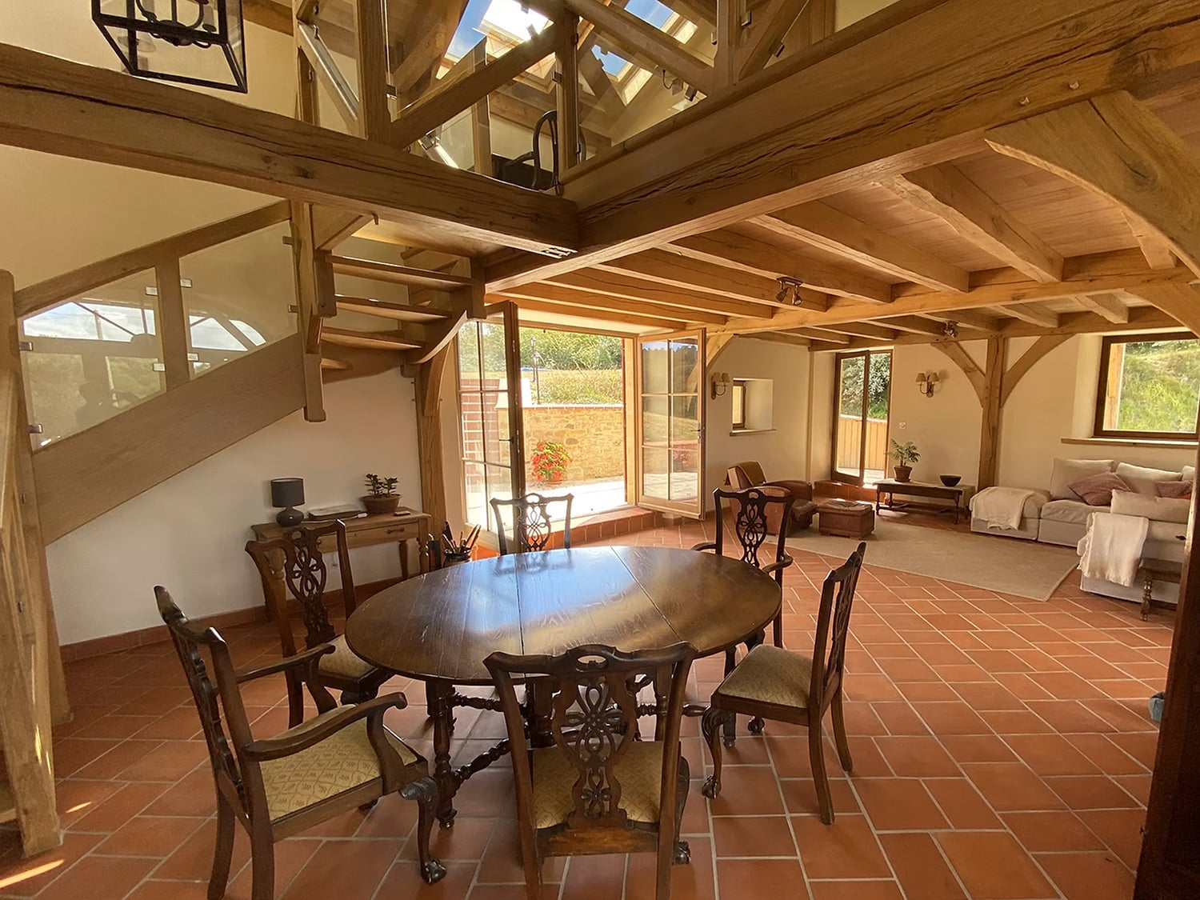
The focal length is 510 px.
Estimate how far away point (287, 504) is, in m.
3.371
